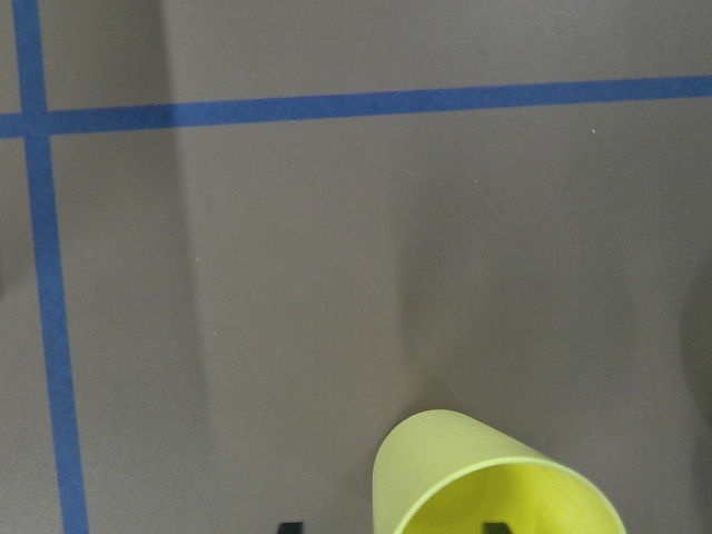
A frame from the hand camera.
How far from the camera would you say the surface at [679, 427] is? Roughly is fine.
around 244 millimeters

How far from the camera would you say the surface at [58, 285] is? Roughly is fine.
around 212 millimeters

How far from the camera would you say the surface at [106, 141] is? Roughly is fine.
around 213 millimeters

How far from the camera would you say the surface at [77, 210] is? Roughly is fine.
around 212 millimeters

How far from the camera would you say the surface at [51, 485] is? Roughly is fine.
around 212 millimeters

How far from the camera would you say the surface at [318, 116] is? Roughly is fine.
around 223 millimeters

